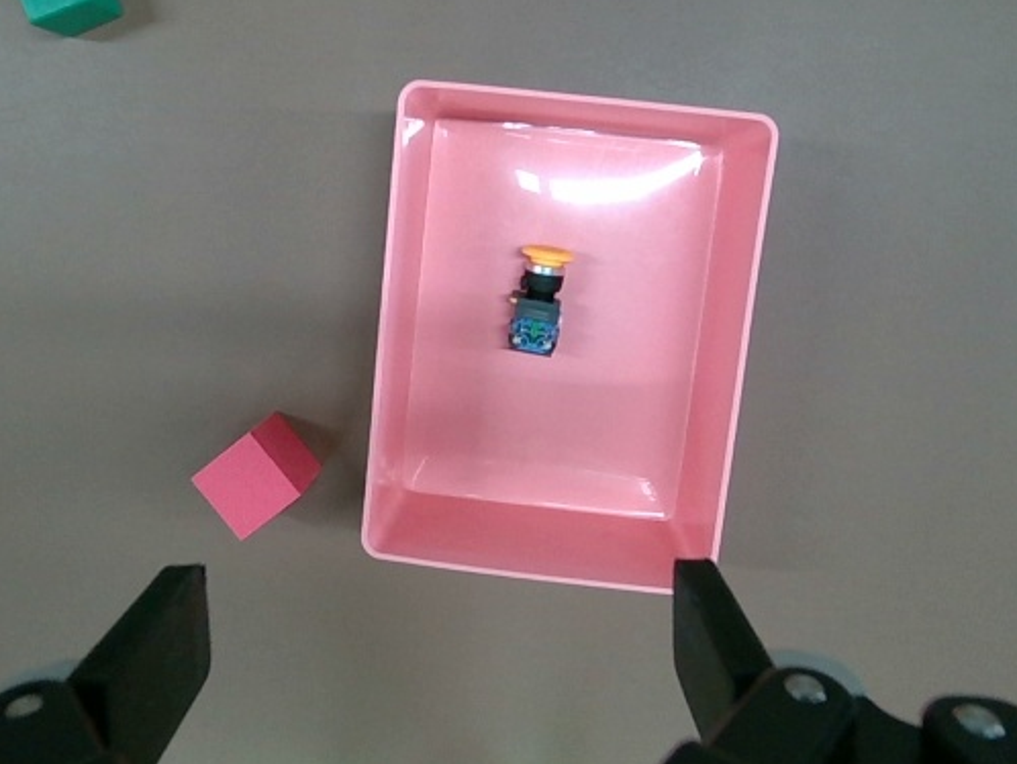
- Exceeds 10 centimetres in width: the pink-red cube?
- no
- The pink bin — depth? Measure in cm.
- 62.6 centimetres
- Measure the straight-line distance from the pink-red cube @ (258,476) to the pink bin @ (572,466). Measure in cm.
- 24.0 centimetres
